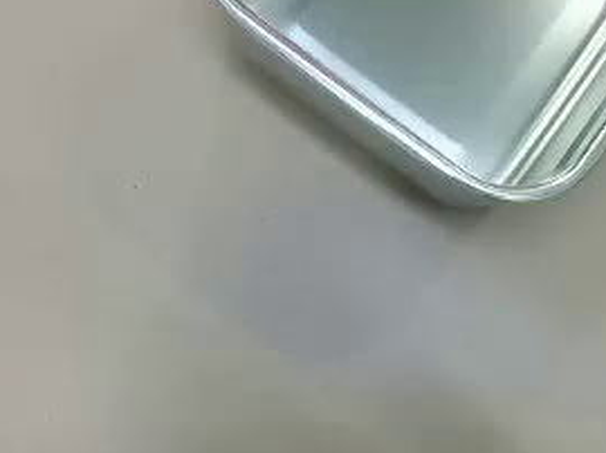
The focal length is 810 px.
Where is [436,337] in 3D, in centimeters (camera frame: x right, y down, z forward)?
(4.3, 3.6, 25.8)

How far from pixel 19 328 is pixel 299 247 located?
0.310 ft

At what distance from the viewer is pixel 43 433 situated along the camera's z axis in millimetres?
244

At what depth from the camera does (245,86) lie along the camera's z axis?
0.267 metres

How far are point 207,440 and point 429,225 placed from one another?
0.100m

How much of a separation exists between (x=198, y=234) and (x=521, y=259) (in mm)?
107

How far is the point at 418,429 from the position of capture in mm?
252

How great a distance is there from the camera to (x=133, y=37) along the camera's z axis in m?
0.267

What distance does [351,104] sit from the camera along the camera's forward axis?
22.3 centimetres

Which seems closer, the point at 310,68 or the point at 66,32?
the point at 310,68

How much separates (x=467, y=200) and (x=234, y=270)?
0.250ft

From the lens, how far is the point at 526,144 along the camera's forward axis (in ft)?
0.869

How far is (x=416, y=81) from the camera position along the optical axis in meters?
0.270

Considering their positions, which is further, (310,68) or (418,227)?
(418,227)

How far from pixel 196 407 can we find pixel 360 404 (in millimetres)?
52

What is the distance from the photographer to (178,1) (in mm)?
270

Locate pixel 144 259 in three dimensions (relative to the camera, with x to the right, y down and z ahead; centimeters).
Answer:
(-5.0, 1.0, 25.5)

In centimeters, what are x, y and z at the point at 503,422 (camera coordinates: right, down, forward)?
(6.5, 6.4, 25.5)

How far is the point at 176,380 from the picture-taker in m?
0.250

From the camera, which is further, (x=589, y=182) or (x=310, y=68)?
(x=589, y=182)

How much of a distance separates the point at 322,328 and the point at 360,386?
0.022 metres
